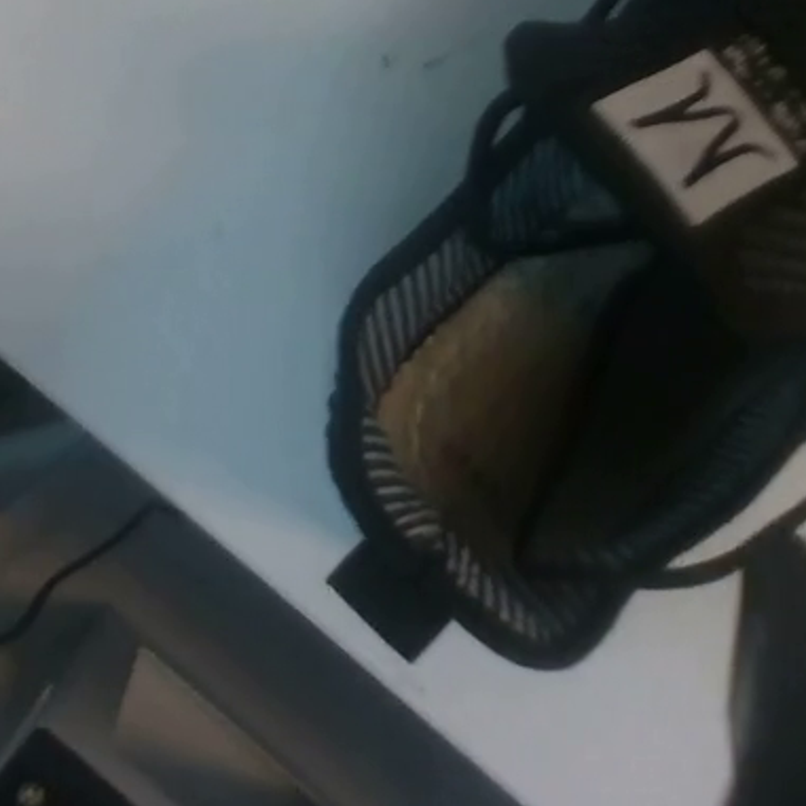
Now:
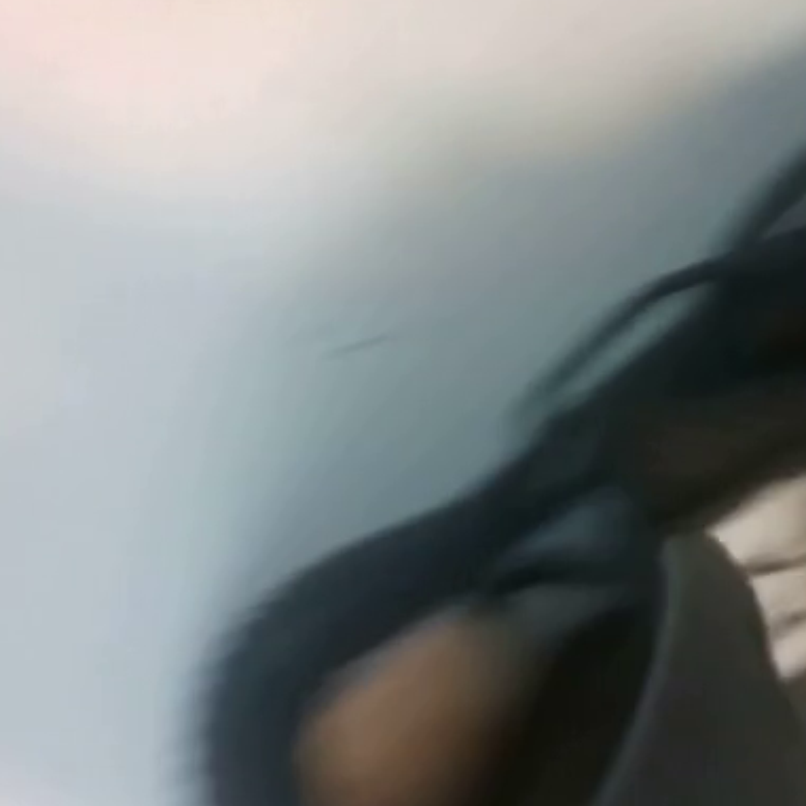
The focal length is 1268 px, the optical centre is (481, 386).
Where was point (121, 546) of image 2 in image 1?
[250, 256]
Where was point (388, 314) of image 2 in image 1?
[435, 21]
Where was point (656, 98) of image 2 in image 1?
out of view
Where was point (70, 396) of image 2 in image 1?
[191, 137]
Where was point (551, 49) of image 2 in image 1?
out of view
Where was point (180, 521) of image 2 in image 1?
[293, 229]
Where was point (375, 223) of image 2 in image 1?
out of view
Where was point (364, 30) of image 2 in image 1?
out of view
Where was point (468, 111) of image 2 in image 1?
out of view
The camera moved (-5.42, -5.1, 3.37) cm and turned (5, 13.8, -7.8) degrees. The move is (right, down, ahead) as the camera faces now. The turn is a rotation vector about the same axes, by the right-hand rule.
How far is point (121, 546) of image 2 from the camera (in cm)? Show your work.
In image 1: (250, 256)
Lens distortion: small
With the camera's turn undone = (250, 256) rotated by (-5, -13.8, 7.8) degrees = (-69, 308)
Parallax in y = 308 - 546 = -238 px
Pixels from centre = 308 - 386 = -78 px
Depth = (focal length * move down - pixels from centre * move ahead) / parallax = (1268 * (-5.1) - (-78) * 3.37) / (-238) = (-6466.8 - (-262.86)) / (-238) = -6203.94 / (-238) = 26.1 cm
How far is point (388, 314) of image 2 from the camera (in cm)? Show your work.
In image 1: (435, 21)
Lens distortion: small
With the camera's turn undone = (435, 21) rotated by (-5, -13.8, 7.8) degrees = (170, 104)
Parallax in x = 170 - 388 = -218 px
Pixels from centre = 170 - 481 = -311 px
Depth = (focal length * move right - pixels from centre * move ahead) / parallax = (1268 * (-5.42) - (-311) * 3.37) / (-218) = (-6872.56 - (-1048.07)) / (-218) = -5824.49 / (-218) = 26.7 cm
